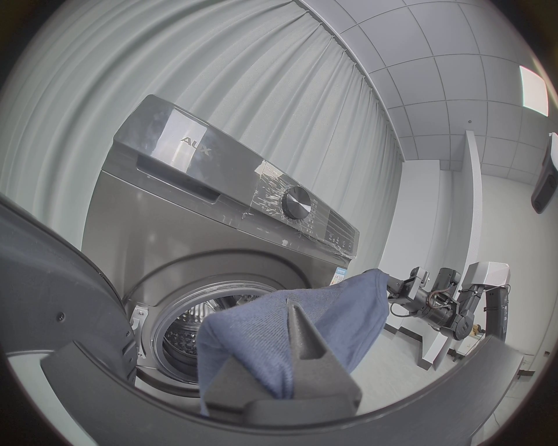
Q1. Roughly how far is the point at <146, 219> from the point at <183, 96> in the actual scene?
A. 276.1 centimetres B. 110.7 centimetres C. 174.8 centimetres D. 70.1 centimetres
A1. D. 70.1 centimetres

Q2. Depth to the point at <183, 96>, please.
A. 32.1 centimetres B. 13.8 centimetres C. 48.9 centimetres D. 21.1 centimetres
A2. C. 48.9 centimetres

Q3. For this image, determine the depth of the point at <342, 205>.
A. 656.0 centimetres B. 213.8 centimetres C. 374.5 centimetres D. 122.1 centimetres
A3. D. 122.1 centimetres

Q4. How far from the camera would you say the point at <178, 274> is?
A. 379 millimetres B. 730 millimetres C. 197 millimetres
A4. C. 197 millimetres

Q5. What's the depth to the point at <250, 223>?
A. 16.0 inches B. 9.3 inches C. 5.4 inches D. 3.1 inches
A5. B. 9.3 inches

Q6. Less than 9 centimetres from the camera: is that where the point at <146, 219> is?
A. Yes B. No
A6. B. No

